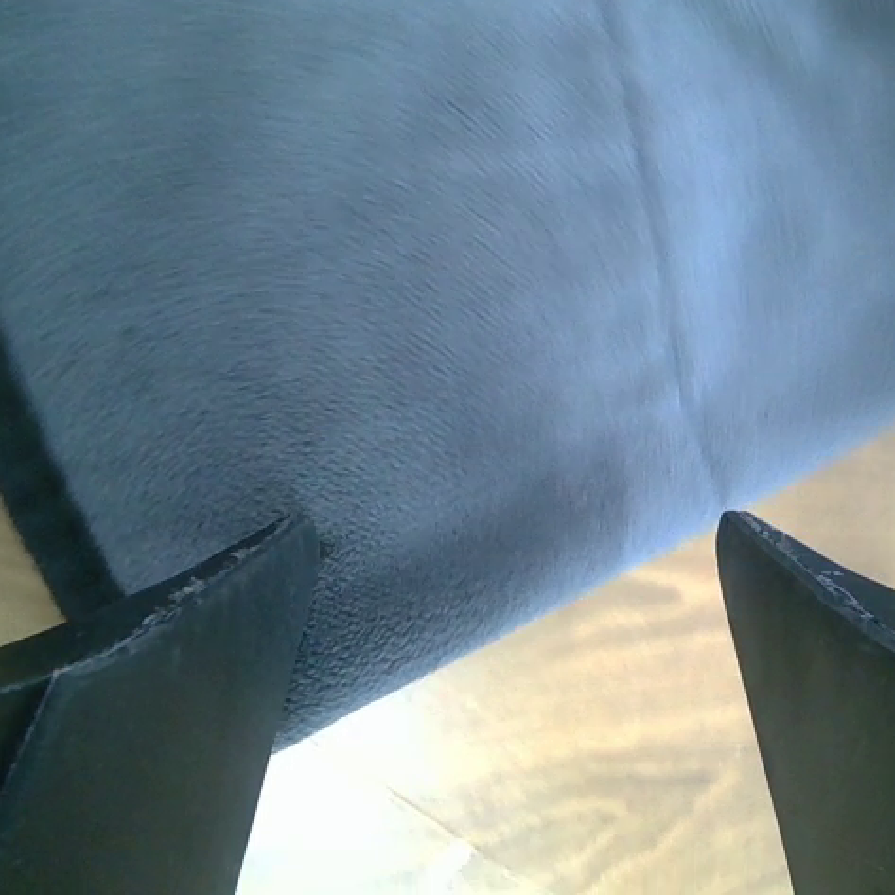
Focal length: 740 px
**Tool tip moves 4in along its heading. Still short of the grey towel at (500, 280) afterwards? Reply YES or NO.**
NO

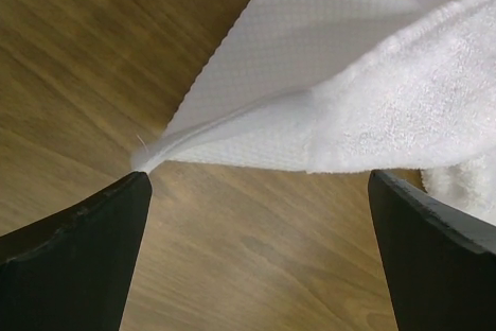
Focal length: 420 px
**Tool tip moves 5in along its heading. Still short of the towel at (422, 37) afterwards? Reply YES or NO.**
NO

